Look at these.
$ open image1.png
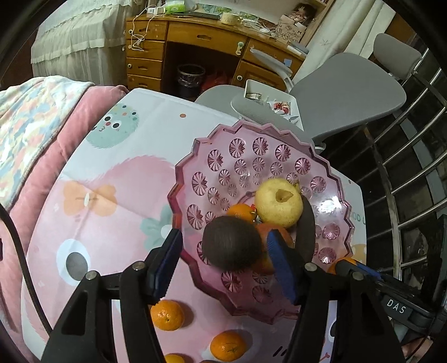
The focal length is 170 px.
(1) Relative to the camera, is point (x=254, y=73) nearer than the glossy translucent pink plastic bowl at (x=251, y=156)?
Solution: No
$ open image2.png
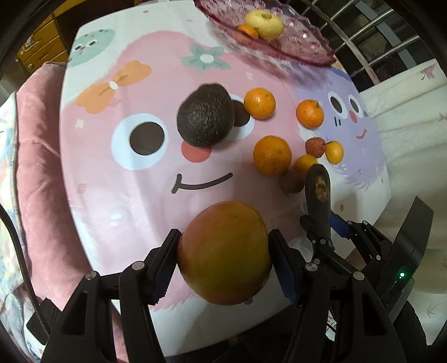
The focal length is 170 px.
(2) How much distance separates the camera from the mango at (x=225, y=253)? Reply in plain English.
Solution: Somewhere near 7.8 cm.
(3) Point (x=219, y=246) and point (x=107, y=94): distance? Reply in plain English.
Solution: Looks like 22.6 cm.
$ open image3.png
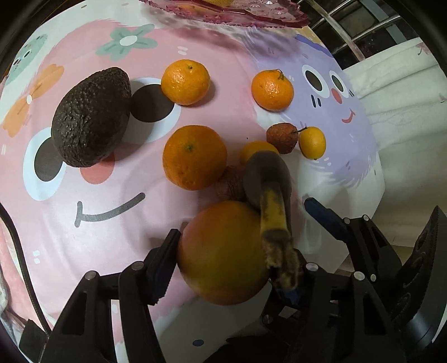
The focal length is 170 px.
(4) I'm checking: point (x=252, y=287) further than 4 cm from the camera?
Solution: Yes
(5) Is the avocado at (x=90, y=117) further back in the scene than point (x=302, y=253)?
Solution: No
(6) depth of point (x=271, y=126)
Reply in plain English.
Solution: That's 15.3 cm.
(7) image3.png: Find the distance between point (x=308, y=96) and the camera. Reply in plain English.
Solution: 19.7 cm or so.
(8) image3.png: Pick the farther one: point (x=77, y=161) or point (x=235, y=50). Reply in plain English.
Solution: The more distant is point (x=235, y=50).
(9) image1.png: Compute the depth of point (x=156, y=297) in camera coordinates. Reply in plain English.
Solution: It's 6.3 cm away.
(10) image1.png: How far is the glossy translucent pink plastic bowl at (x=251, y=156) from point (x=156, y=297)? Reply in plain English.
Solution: I get 24.0 cm.
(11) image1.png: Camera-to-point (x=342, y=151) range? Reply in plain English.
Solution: Its depth is about 65.1 cm.
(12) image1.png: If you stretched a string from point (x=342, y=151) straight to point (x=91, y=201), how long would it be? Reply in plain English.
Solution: Roughly 90.3 cm in a straight line.
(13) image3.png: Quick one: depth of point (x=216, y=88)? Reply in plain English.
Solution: 14.9 cm, roughly.
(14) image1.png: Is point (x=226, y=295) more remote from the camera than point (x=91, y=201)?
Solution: No
